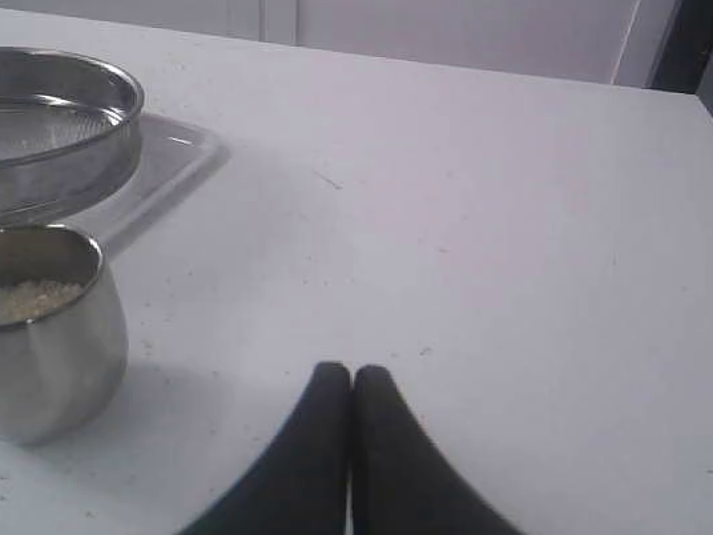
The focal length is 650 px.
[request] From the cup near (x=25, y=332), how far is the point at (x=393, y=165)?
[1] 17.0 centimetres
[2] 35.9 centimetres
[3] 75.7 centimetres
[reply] [2]
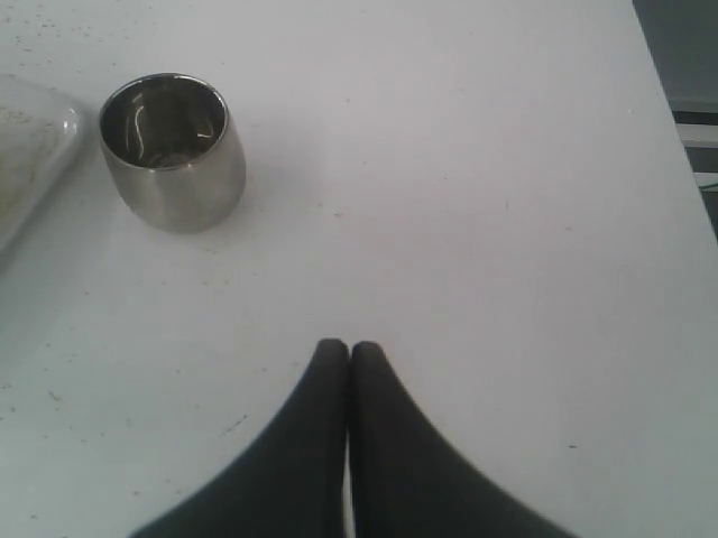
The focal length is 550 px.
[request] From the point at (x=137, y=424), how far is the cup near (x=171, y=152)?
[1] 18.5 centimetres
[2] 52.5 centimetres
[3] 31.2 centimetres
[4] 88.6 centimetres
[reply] [1]
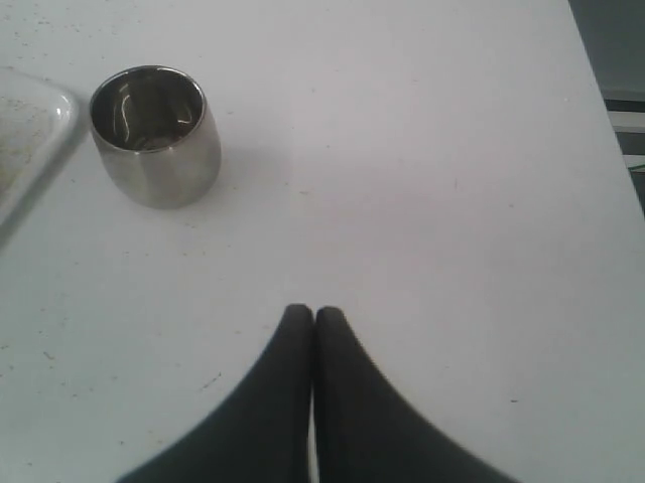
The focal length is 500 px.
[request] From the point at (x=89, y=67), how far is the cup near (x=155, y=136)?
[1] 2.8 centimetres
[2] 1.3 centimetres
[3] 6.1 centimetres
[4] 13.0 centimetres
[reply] [4]
